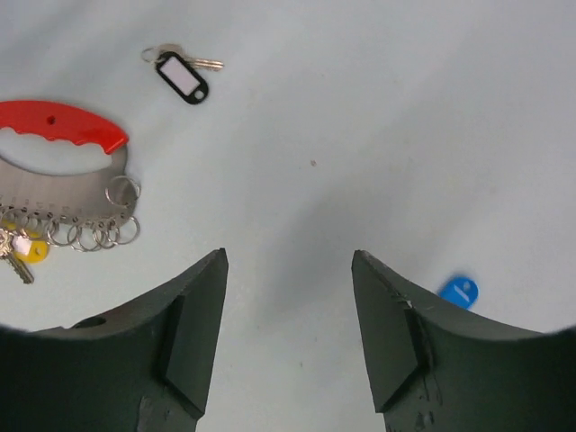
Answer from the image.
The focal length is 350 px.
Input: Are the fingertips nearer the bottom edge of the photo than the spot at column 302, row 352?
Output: nope
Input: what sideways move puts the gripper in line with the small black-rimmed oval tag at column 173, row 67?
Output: 3 inches to the left
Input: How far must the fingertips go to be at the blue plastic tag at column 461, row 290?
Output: 6 inches
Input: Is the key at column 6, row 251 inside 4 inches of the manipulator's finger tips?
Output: nope
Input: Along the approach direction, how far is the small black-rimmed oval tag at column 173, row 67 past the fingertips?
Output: 7 inches
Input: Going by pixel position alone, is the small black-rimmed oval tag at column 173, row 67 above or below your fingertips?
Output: above
